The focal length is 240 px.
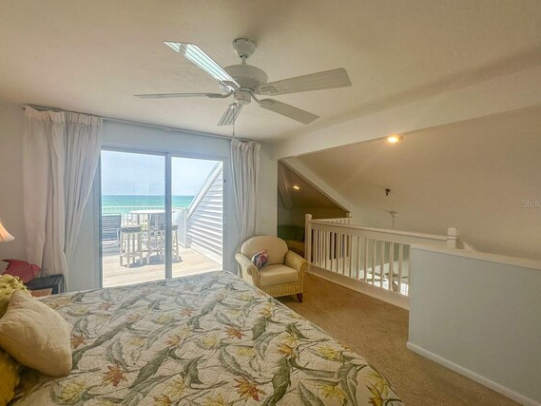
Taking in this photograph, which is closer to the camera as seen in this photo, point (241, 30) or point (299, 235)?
point (241, 30)

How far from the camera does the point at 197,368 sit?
108 centimetres

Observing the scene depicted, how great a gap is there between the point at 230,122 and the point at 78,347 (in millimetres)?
1741

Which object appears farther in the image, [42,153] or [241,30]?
[42,153]

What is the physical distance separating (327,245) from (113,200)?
335cm

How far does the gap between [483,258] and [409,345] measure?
105 centimetres

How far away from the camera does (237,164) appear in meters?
3.76

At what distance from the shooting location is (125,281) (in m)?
3.19

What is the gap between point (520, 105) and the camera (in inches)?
70.2

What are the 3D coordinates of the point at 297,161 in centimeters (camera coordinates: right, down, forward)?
(48, -77, 444)

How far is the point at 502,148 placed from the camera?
252 centimetres

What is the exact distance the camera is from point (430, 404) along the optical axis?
1.68 meters

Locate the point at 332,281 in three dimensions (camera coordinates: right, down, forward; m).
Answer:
(1.02, 1.31, 4.03)

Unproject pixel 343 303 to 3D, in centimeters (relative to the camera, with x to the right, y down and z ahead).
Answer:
(96, 133, 321)

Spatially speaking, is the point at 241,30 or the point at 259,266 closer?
the point at 241,30

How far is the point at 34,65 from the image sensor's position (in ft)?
5.62

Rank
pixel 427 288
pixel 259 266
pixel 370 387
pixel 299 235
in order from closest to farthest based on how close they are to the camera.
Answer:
1. pixel 370 387
2. pixel 427 288
3. pixel 259 266
4. pixel 299 235

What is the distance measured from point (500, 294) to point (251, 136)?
3.24m

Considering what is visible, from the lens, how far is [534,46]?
151 centimetres

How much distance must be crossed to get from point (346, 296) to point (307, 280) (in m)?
0.82

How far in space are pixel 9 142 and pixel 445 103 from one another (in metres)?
4.33

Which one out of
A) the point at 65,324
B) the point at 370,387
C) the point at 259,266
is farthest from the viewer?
the point at 259,266

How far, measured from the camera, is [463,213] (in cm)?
345
